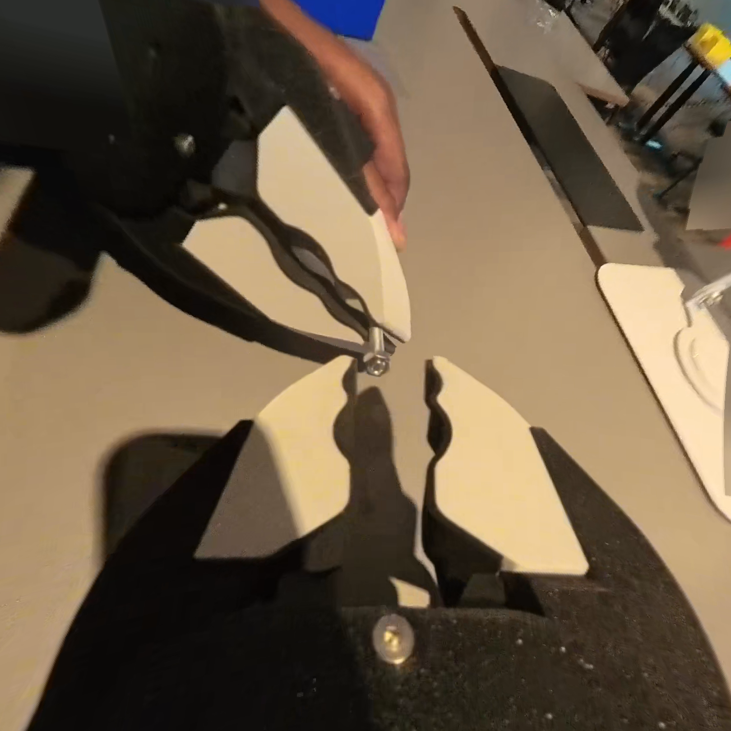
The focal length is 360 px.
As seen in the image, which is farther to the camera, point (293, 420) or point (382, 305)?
point (382, 305)

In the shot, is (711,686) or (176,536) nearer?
(711,686)

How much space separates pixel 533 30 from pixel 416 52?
30.5cm

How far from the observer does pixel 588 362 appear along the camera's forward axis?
0.838ft

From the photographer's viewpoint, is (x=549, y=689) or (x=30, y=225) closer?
(x=549, y=689)

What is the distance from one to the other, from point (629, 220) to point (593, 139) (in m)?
0.139

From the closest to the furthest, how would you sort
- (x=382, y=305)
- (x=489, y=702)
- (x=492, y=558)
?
1. (x=489, y=702)
2. (x=492, y=558)
3. (x=382, y=305)

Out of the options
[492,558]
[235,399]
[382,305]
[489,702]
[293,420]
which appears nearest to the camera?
[489,702]

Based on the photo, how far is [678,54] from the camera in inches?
161.38

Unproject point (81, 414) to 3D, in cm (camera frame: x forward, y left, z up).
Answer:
(15.3, 11.2, -2.0)

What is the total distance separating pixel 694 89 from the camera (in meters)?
3.361

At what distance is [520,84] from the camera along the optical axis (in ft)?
1.463

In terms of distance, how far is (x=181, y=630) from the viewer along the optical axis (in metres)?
0.052

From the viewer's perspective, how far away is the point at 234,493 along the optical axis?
2.89 inches

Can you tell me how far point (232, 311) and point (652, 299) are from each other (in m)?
0.350

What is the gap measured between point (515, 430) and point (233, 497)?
0.215 feet

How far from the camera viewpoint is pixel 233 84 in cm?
11.7

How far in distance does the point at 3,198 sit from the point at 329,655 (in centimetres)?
24.6

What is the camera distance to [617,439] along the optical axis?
0.230m

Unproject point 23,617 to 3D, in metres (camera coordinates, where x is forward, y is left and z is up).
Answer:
(0.121, 0.109, -0.081)

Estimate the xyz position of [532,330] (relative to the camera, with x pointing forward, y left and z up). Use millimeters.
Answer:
(254, -120, 24)

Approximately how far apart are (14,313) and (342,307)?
137 millimetres

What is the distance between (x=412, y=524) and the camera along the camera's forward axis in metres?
0.168
